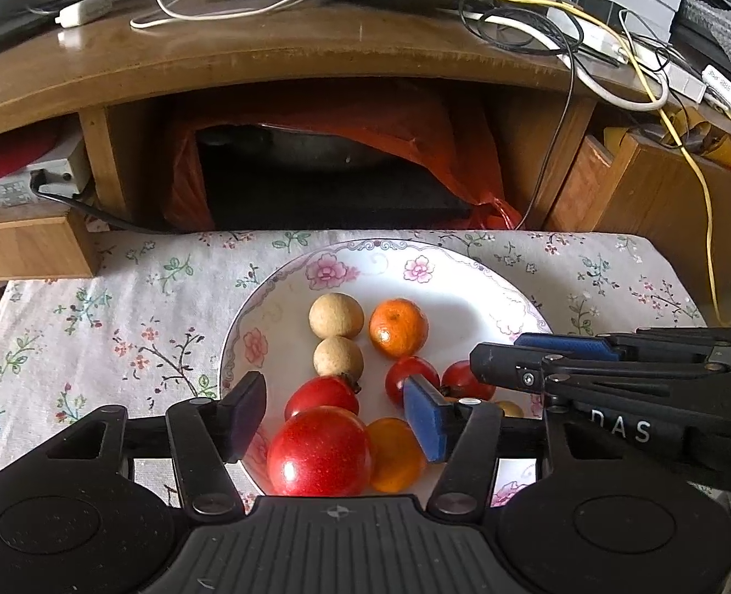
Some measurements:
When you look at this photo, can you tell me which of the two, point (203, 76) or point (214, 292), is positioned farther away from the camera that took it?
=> point (214, 292)
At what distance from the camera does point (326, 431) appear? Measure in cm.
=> 14.8
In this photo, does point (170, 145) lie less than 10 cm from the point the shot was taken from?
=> no
